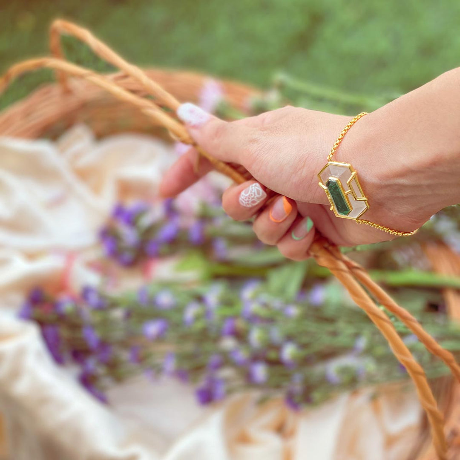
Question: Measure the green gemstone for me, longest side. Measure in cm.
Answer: 1.9 centimetres

